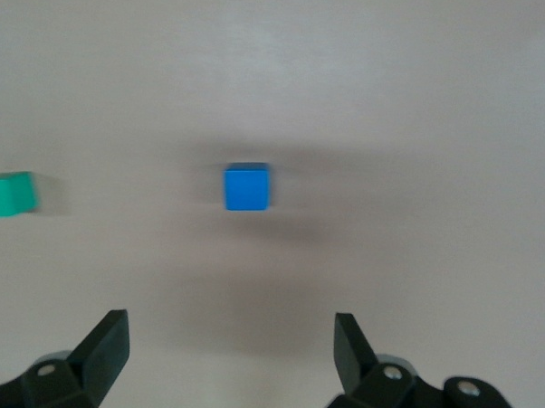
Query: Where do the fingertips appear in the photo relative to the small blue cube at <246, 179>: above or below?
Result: below
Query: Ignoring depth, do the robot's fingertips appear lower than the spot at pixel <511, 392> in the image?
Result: no
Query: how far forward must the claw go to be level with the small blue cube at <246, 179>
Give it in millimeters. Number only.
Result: 251
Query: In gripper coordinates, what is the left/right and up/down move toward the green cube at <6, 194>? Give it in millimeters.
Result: 296 to the left; 26 up
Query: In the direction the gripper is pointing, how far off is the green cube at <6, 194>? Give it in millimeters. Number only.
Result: 272
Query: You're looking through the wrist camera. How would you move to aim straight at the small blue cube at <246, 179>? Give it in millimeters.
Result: 0 to the right; 46 up
